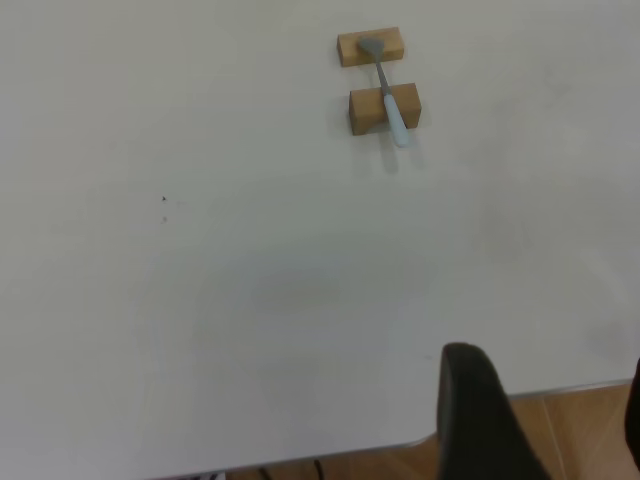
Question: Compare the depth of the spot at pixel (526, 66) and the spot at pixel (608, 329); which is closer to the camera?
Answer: The spot at pixel (608, 329).

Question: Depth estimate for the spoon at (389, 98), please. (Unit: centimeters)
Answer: 54.0 cm.

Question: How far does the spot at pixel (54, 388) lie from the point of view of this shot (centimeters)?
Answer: 46.3 cm.

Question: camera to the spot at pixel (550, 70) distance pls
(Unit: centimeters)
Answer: 60.0 cm.

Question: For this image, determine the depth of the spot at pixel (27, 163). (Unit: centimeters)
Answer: 55.3 cm.

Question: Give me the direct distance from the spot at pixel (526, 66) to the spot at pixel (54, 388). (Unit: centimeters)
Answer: 50.7 cm.

